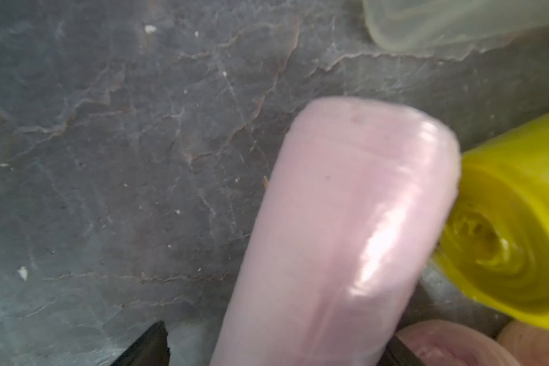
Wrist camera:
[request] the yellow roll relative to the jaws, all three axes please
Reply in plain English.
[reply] 70mm right, 48mm up and 10mm back to get there.
